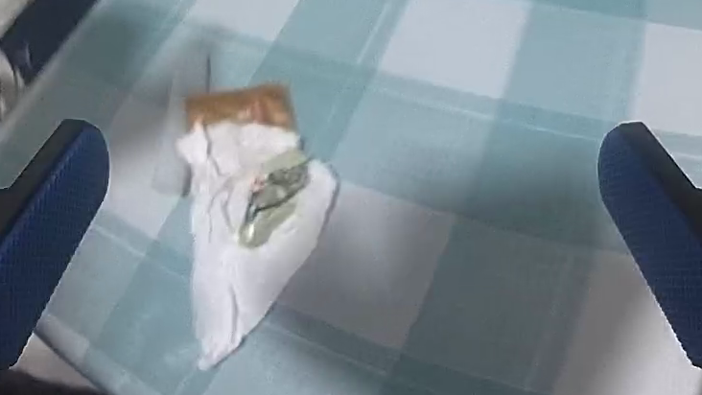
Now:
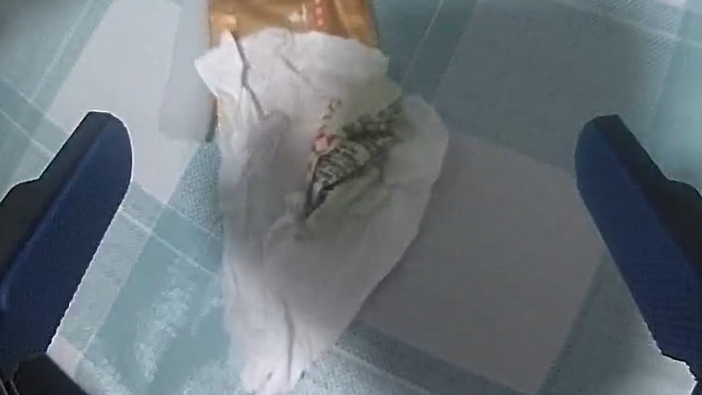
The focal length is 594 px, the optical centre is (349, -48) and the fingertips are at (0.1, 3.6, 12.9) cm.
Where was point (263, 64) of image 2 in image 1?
[221, 143]
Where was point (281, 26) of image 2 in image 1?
[232, 120]
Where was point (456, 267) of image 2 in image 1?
[343, 266]
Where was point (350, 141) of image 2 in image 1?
[273, 184]
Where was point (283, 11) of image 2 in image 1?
[234, 112]
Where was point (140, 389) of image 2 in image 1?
[130, 363]
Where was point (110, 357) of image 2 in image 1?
[111, 342]
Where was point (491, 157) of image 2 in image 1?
[366, 196]
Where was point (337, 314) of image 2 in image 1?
[265, 299]
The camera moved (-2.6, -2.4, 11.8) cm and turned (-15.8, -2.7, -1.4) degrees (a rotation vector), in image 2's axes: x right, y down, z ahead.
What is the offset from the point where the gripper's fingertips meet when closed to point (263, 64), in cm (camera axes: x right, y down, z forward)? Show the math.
Match in image 1: (221, 143)
Lens distortion: too large to triangulate
Depth ≈ 19.9 cm
Right of the camera ≈ -3.0 cm
Down from the camera ≈ 3.9 cm
From the fingertips = (right, down, depth) - fingertips = (-3.0, 3.9, 19.9) - (0.1, 3.6, 12.9) = (-3.1, 0.3, 7.0) cm
Between the fingers? no
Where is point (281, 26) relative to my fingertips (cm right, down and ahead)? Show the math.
Match in image 1: (232, 120)
Lens distortion: too large to triangulate
Depth ≈ 21.0 cm
Right of the camera = (x - centre x) * depth / focal length = (281 - 349) * 21.0 / 594 = -2.4 cm
Down from the camera = (y - centre y) * depth / focal length = (26 - (-48)) * 21.0 / 594 = 2.6 cm
From the fingertips = (right, down, depth) - fingertips = (-2.4, 2.6, 21.0) - (0.1, 3.6, 12.9) = (-2.5, -1.0, 8.1) cm
Between the fingers? no
